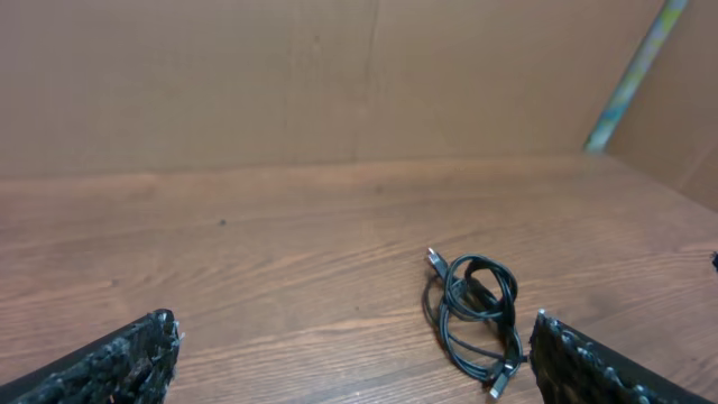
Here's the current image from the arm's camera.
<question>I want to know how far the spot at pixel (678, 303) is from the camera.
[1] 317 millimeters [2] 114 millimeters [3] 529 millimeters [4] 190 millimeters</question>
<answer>3</answer>
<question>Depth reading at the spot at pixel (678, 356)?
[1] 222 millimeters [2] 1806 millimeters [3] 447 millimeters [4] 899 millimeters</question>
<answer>3</answer>
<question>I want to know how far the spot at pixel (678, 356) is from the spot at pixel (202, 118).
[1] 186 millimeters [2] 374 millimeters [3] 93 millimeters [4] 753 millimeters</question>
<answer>4</answer>
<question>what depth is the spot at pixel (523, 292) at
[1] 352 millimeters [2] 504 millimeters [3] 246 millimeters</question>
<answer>2</answer>
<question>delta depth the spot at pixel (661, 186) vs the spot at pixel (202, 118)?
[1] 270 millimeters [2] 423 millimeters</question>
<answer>1</answer>
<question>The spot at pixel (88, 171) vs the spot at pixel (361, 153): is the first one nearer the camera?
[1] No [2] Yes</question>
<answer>2</answer>
